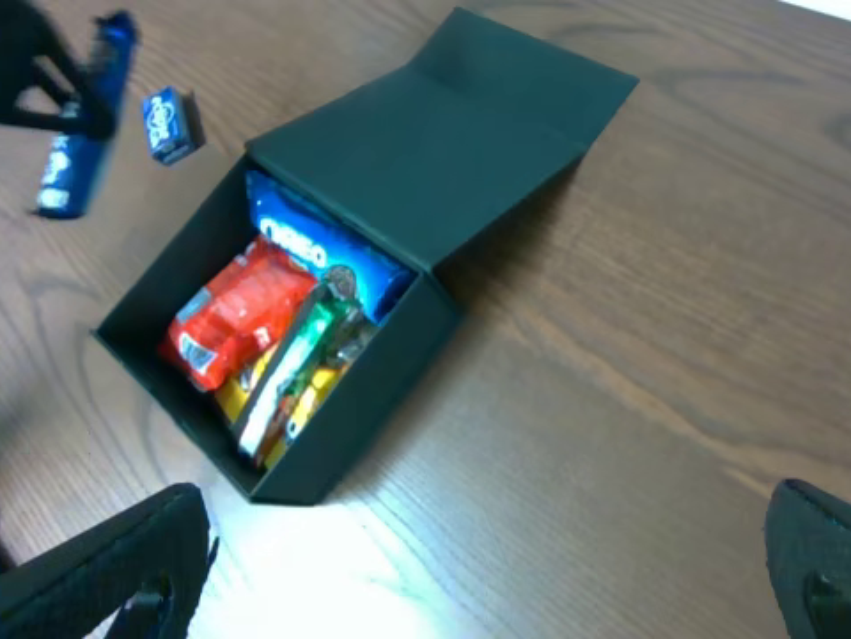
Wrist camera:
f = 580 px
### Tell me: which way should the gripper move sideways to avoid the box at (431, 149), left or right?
Right.

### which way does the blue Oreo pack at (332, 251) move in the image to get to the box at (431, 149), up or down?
Up.

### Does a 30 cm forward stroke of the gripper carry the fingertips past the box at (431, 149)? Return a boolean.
False

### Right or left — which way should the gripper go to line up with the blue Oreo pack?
Left.

